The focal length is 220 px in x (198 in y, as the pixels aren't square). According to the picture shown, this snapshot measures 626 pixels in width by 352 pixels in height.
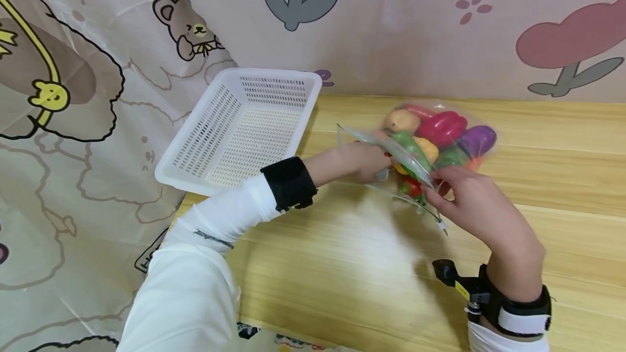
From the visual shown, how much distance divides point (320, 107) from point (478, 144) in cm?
36.2

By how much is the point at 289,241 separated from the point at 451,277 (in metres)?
0.271

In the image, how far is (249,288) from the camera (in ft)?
1.379

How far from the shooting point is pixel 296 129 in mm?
446

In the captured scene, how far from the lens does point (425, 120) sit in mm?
458

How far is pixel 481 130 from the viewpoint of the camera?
1.356ft

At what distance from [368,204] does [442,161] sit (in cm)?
15.8

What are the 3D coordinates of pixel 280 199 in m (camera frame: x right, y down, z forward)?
(-0.036, 0.032, 0.277)

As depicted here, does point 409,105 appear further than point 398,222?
Yes

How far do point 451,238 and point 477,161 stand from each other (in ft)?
0.519

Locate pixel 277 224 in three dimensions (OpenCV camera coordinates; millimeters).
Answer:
(-66, 108, 460)

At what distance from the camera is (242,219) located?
265 millimetres

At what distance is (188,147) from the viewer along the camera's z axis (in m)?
0.492

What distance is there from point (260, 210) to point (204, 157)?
0.336 meters

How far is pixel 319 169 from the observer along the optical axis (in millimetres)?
283

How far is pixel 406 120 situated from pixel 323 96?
0.824ft

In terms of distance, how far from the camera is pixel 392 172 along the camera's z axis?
46.5 cm

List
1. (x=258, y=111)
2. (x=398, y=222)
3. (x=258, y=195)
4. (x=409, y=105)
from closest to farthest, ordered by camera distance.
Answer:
(x=258, y=195)
(x=398, y=222)
(x=409, y=105)
(x=258, y=111)

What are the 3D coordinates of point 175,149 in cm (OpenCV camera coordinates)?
(-28.2, -6.3, 46.8)

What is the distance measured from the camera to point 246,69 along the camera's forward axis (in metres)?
0.543

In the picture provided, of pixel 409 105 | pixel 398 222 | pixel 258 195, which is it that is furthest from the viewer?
pixel 409 105

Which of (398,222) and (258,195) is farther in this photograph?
(398,222)
